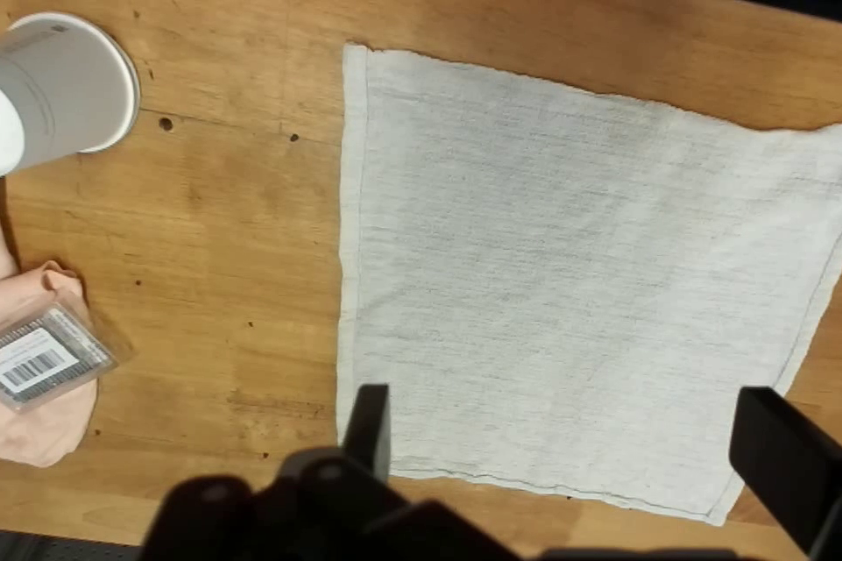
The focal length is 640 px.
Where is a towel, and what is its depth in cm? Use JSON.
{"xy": [580, 262], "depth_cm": 51.9}
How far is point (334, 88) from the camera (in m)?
0.453
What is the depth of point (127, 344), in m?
0.569
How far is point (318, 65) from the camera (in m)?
0.445
